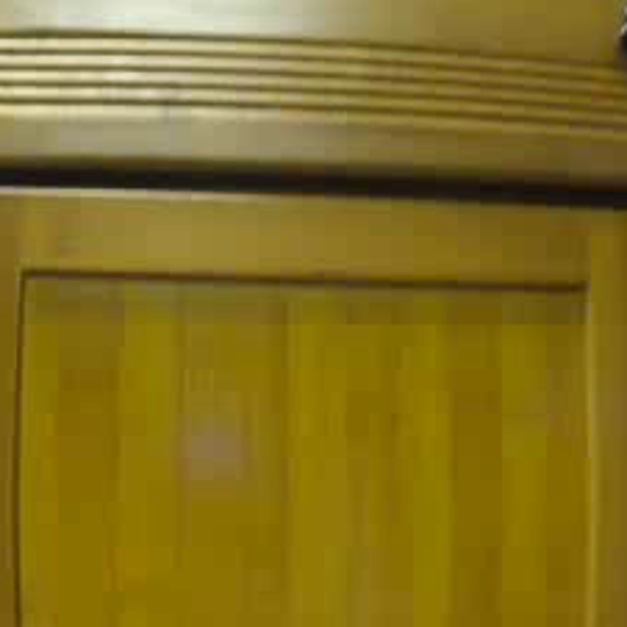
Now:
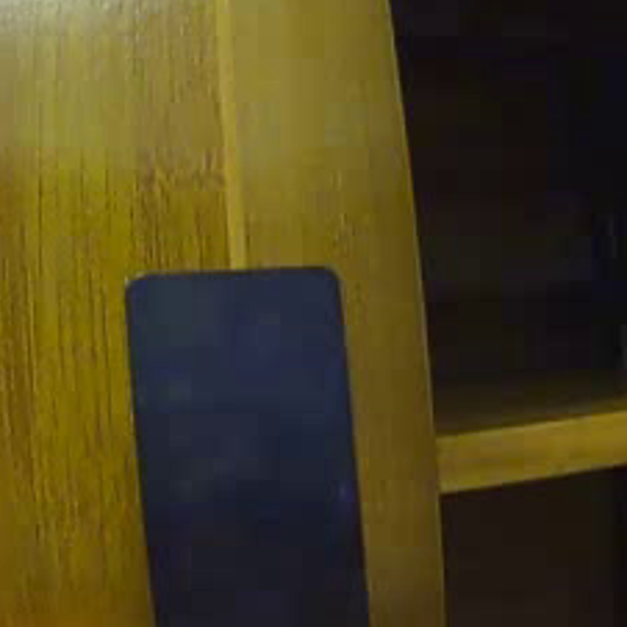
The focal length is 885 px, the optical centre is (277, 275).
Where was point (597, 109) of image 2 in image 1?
out of view
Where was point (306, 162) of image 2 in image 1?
[622, 579]
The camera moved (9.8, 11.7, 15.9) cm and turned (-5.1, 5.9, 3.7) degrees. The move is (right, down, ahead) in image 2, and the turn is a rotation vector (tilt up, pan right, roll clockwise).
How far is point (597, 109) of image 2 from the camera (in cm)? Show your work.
Match in image 1: out of view, so can't triangulate
Depth ≈ 55.9 cm
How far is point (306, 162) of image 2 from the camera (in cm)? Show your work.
Match in image 1: (622, 579)
Lens distortion: too large to triangulate
Depth ≈ 15.8 cm
